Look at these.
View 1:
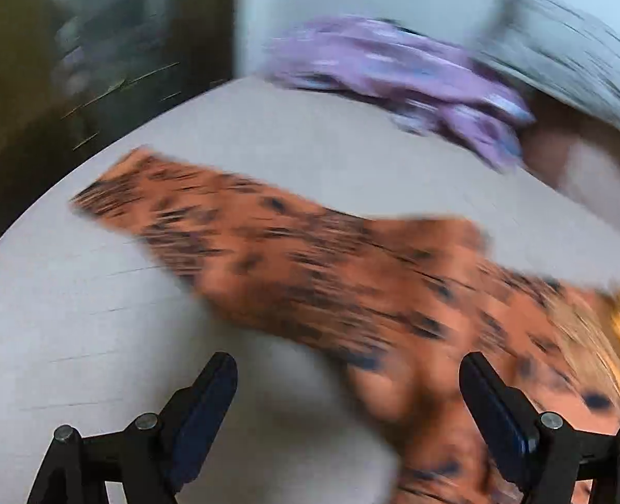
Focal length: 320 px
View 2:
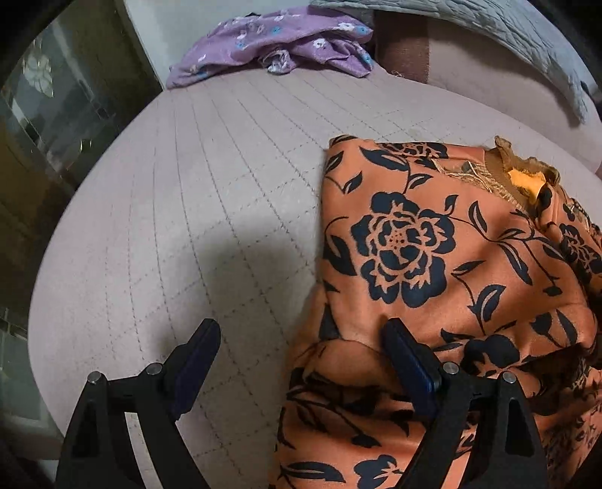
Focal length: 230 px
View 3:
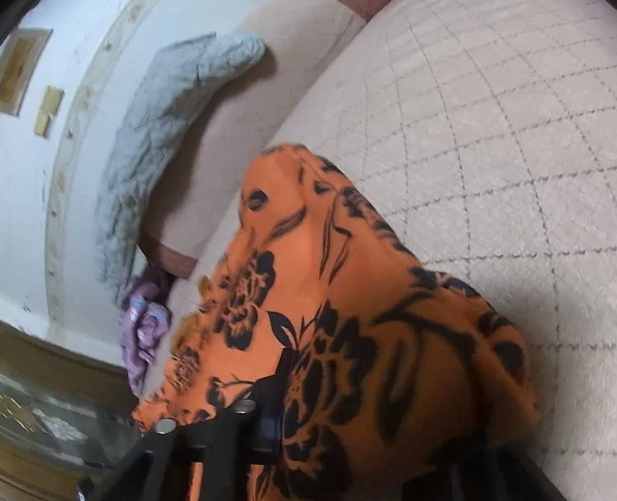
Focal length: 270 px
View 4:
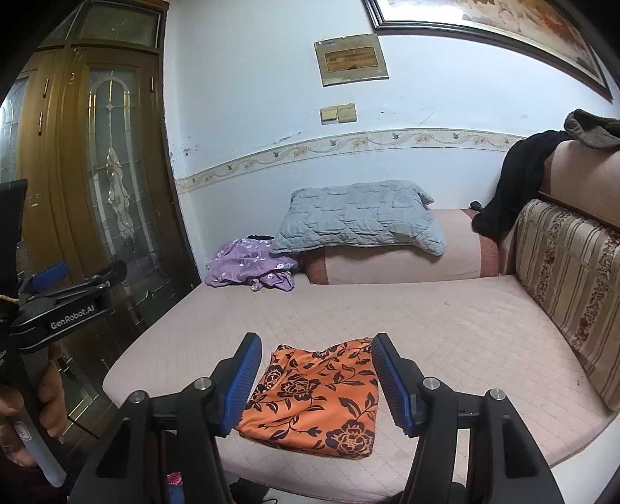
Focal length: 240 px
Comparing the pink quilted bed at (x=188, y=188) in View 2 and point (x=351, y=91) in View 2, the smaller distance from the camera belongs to the pink quilted bed at (x=188, y=188) in View 2.
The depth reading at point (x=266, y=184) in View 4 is 121cm.
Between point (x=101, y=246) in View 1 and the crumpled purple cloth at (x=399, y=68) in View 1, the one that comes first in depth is point (x=101, y=246) in View 1.
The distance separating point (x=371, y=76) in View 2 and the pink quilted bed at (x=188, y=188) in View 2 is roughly 35cm.
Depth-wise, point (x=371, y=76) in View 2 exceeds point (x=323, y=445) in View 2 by 21cm.
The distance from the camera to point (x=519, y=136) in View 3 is 9cm.
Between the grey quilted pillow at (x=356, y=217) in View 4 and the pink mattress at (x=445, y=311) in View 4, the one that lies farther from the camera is the grey quilted pillow.
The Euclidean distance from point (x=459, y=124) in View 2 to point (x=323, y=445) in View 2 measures 36cm.
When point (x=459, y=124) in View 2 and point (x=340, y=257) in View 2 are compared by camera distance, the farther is point (x=459, y=124) in View 2.
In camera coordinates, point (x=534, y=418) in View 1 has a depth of 6cm.
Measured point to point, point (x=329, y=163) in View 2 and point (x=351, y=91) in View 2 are 19cm apart.
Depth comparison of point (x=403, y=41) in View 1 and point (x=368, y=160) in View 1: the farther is point (x=403, y=41) in View 1.
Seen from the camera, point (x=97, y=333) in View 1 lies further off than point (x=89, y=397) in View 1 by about 3cm.
